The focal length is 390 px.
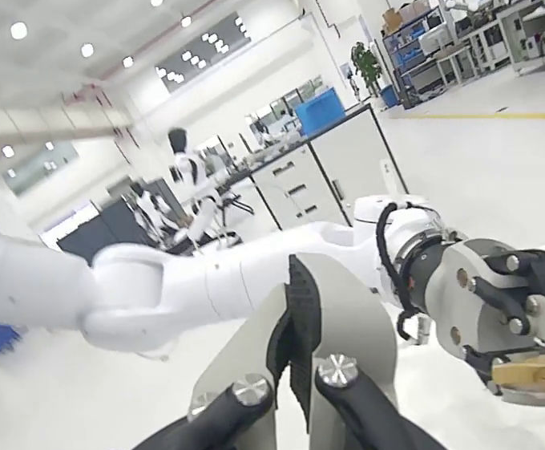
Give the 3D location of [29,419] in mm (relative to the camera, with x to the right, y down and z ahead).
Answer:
(-2292, 1809, 3271)

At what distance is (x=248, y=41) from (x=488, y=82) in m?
3.700

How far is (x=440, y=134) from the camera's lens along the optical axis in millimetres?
4340

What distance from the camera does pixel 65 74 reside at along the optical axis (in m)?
5.938

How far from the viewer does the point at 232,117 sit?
21.305ft

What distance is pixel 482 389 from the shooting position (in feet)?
1.275

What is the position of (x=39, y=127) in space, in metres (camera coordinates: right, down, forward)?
(-3.444, -1.463, 5.794)

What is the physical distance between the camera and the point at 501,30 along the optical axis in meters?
5.087

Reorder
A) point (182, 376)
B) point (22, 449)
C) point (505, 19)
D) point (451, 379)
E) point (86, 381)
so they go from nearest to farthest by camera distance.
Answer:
1. point (451, 379)
2. point (182, 376)
3. point (22, 449)
4. point (86, 381)
5. point (505, 19)

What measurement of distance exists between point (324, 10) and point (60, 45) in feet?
12.879

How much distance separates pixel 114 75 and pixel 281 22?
111.44 inches

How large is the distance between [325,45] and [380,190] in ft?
16.826

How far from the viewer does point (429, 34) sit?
5.685 m

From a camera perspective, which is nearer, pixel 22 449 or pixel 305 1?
pixel 22 449

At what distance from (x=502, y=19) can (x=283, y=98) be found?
9.651ft

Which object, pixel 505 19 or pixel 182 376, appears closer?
pixel 182 376

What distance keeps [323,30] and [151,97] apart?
295.6 cm

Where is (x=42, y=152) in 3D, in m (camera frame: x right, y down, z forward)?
(-3.566, -1.149, 6.050)

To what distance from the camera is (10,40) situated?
15.026ft

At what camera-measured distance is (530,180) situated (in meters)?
2.361

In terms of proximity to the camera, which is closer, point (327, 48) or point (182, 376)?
point (182, 376)

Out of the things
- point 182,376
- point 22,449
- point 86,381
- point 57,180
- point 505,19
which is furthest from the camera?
point 57,180

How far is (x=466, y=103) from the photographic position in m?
5.077
